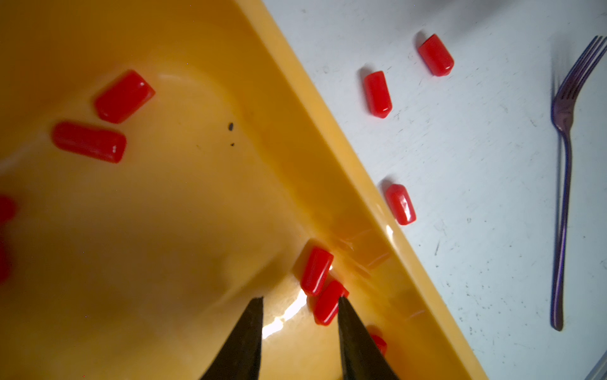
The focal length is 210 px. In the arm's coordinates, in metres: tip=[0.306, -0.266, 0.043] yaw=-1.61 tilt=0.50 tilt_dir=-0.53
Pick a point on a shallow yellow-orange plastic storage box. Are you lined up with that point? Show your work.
Shallow yellow-orange plastic storage box: at (146, 244)
Going straight down, the gripper lands at: (288, 279)
Offset right in the image ≈ -0.070 m
Offset up in the image ≈ 0.023 m
Image right, in the arm's axes = (cos(yaw), sin(yaw)) = (cos(-1.61), sin(-1.61)) = (-0.039, -0.999)
Image up, in the arm's axes = (-sin(yaw), cos(yaw)) = (0.999, -0.039)
Move = offset right × image right + offset up × image up = -0.070 × (-0.039, -0.999) + 0.023 × (0.999, -0.039) = (0.026, 0.069) m
Goal = tip + move = (0.306, -0.266) + (0.026, 0.069) = (0.332, -0.197) m
Length of the move = √(0.026² + 0.069²) = 0.074 m
Lined up (within 0.02 m)? 0.074 ≥ 0.02, so no
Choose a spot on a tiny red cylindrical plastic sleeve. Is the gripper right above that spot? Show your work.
Tiny red cylindrical plastic sleeve: at (102, 144)
Going straight down, the gripper lands at: (288, 279)
Offset right in the image ≈ -0.084 m
Offset up in the image ≈ 0.068 m
Image right, in the arm's axes = (cos(yaw), sin(yaw)) = (cos(-1.61), sin(-1.61)) = (-0.039, -0.999)
Image up, in the arm's axes = (-sin(yaw), cos(yaw)) = (0.999, -0.039)
Move = offset right × image right + offset up × image up = -0.084 × (-0.039, -0.999) + 0.068 × (0.999, -0.039) = (0.071, 0.081) m
Goal = tip + move = (0.306, -0.266) + (0.071, 0.081) = (0.377, -0.185) m
Length of the move = √(0.071² + 0.081²) = 0.108 m
Lined up (within 0.02 m)? 0.108 ≥ 0.02, so no
